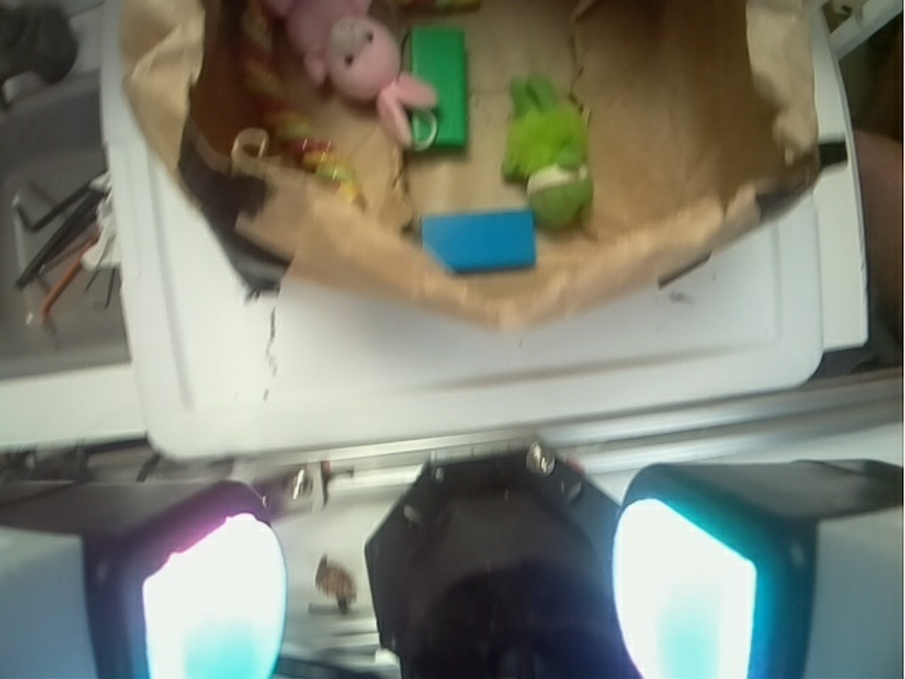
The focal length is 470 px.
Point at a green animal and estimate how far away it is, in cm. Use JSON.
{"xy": [547, 130], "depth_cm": 24.2}
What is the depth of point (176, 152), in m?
0.149
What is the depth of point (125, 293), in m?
0.265
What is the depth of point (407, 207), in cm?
27.8
